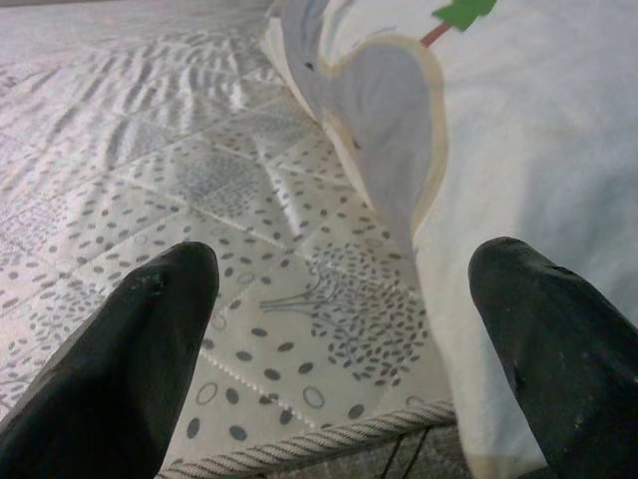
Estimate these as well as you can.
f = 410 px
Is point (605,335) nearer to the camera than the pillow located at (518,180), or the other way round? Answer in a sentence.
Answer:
Comparing the pillow located at (518,180) and point (605,335), the smaller distance from the camera belongs to point (605,335).
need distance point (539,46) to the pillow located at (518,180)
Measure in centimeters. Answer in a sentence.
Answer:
In the real scene, point (539,46) and the pillow located at (518,180) are separated by 7.3 centimetres, point to point.
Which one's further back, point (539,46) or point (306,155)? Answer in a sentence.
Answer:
Comparing point (539,46) with point (306,155), the object at greater depth is point (306,155).
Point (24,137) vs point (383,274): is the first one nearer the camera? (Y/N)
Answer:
N.
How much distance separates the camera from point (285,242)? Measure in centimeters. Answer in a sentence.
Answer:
The camera is separated from point (285,242) by 28.2 centimetres.
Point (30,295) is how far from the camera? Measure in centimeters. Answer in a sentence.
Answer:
The depth at point (30,295) is 24.0 centimetres.
